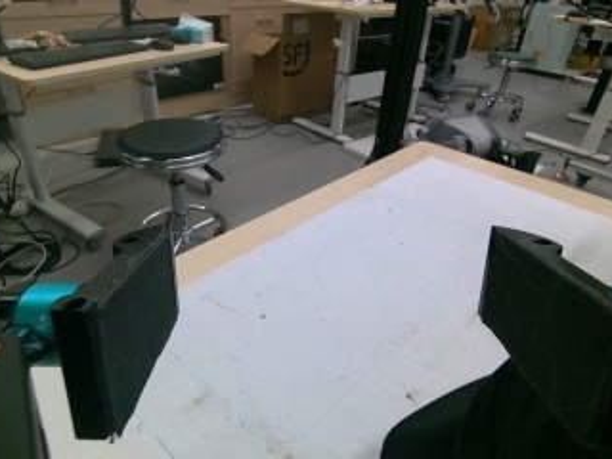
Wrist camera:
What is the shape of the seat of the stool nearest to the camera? The seat of the stool is round.
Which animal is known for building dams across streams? The beaver
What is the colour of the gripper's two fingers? Black
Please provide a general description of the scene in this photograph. The photograph shows an indoor workspace, viewed from between two dark gripper fingers above a table with a pale surface. Beyond the table are a round stool, several desks and a container resting on the floor. Cables are scattered across the floor on the left side.
Range to pixel <0, 138>? 2.27 metres
